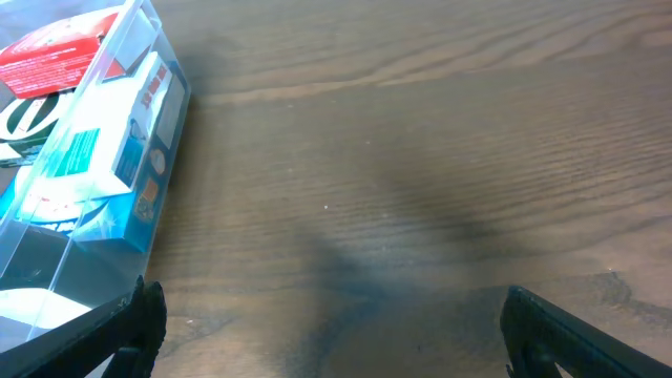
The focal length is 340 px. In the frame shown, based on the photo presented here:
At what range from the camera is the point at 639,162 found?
222 mm

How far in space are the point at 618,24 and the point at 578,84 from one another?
9.4 centimetres

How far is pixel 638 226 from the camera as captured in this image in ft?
0.65

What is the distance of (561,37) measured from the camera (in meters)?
0.30

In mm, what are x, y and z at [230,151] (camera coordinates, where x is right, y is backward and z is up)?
(-82, -274, 29)

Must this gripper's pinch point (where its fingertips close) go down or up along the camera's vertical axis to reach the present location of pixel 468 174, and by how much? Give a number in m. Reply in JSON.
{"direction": "up", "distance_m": 0.044}

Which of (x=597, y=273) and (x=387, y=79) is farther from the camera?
(x=387, y=79)

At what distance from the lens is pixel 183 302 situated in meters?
0.21

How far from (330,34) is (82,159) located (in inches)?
9.87

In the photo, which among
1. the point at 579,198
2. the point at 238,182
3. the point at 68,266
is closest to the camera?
the point at 68,266

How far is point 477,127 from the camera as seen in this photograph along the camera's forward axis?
0.26 meters

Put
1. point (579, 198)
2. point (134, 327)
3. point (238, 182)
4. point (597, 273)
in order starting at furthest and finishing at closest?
point (238, 182) > point (579, 198) > point (597, 273) > point (134, 327)

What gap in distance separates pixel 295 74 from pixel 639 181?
0.896ft

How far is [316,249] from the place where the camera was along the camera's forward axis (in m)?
0.22

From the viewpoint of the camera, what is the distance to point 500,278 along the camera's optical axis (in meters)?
0.19

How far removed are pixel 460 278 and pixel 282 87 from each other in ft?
0.72

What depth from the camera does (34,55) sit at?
0.23m

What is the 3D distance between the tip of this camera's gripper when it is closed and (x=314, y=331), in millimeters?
106

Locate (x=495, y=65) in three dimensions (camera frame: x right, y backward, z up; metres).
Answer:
(0.140, -0.291, 0.105)

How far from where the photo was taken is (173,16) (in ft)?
1.35

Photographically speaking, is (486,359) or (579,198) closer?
(486,359)

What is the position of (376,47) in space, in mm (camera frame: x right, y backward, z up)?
(42, -326, 134)

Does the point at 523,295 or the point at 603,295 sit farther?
the point at 603,295

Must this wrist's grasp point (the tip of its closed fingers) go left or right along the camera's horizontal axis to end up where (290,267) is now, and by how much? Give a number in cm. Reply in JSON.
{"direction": "left", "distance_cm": 2.6}

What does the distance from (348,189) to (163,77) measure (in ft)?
0.57

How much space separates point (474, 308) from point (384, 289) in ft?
0.16

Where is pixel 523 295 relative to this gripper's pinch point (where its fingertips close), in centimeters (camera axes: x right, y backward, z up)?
(4.8, 1.1, 0.8)
